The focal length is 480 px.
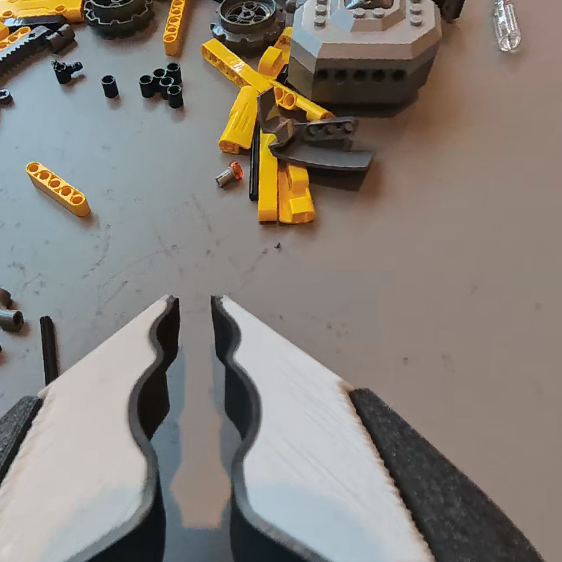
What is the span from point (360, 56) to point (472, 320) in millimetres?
122

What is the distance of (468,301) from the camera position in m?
0.198

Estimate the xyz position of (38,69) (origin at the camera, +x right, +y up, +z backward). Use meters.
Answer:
(-0.140, 0.118, -0.270)

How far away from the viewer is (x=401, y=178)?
0.232 metres

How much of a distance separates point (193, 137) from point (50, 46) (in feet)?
0.370

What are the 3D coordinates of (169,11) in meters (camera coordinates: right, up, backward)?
(-0.070, 0.156, -0.300)

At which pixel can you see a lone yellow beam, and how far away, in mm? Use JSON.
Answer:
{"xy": [57, 188], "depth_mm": 212}

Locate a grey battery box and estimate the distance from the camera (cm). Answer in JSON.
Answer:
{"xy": [363, 16], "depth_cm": 23.1}

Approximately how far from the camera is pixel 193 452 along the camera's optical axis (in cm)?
15.7

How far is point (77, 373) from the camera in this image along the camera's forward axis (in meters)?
0.094

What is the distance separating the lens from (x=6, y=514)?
0.060 m

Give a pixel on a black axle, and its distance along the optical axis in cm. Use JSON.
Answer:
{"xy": [49, 347], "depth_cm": 17.2}

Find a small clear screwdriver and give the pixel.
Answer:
[504,16]

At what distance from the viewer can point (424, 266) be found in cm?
20.6

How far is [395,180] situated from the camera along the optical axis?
0.231m

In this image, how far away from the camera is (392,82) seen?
23.8 centimetres
